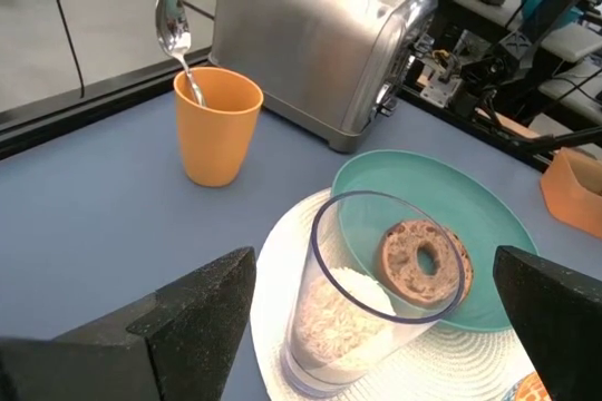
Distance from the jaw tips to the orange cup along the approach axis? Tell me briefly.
232 millimetres along the approach axis.
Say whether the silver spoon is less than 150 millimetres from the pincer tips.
No.
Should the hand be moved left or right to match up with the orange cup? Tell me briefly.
Left, judging by the image.
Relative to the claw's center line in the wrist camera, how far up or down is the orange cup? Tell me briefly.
A correction of 9 millimetres up.
